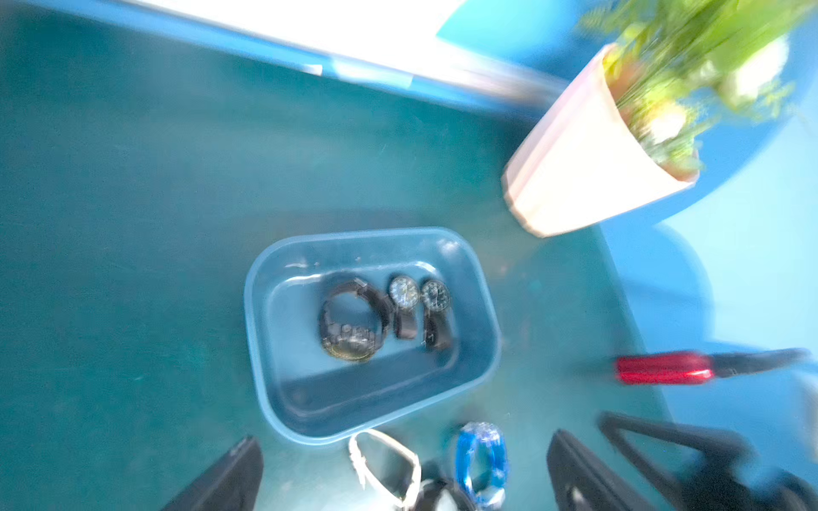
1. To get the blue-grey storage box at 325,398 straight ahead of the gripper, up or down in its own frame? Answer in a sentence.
It's down in the gripper's frame.
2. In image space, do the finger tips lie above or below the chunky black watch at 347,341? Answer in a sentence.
The finger tips appear below the chunky black watch at 347,341 in the shot.
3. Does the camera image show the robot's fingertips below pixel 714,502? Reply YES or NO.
NO.
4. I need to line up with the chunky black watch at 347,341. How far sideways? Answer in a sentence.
It comes to 5.1 centimetres to the left.
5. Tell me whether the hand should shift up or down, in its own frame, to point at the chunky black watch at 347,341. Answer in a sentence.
The gripper should go down.
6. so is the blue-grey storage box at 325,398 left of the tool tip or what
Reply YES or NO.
YES
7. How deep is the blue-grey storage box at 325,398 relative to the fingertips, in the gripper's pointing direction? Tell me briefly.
Still 13.3 centimetres.
